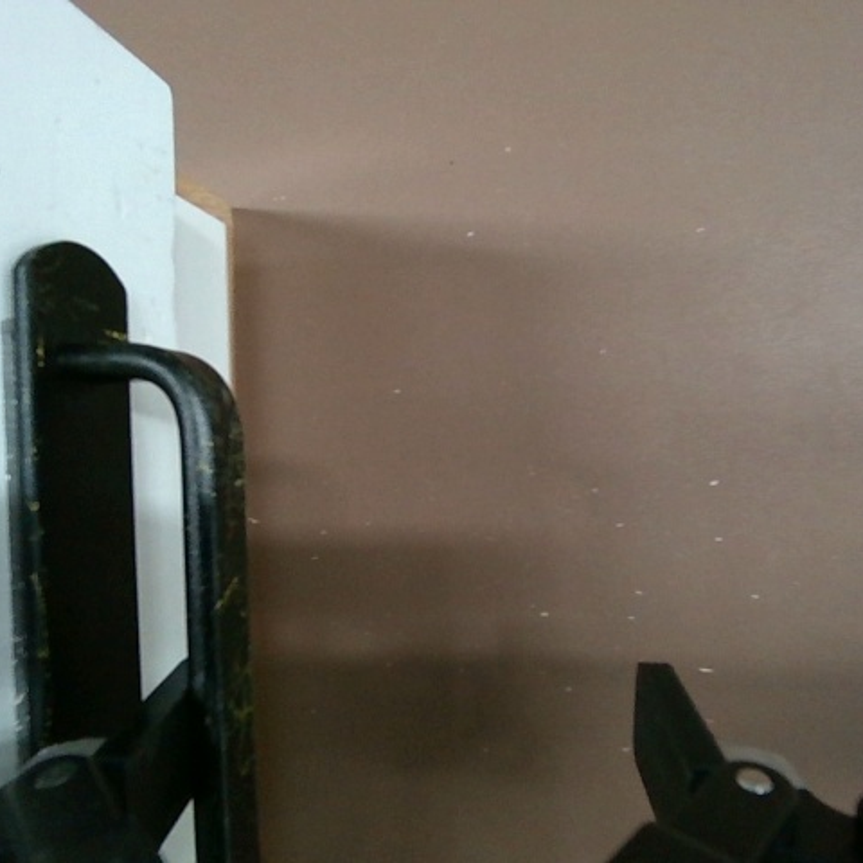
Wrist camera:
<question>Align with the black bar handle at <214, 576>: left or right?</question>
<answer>left</answer>
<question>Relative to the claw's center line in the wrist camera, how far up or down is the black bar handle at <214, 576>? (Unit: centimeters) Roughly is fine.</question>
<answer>up by 4 centimeters</answer>
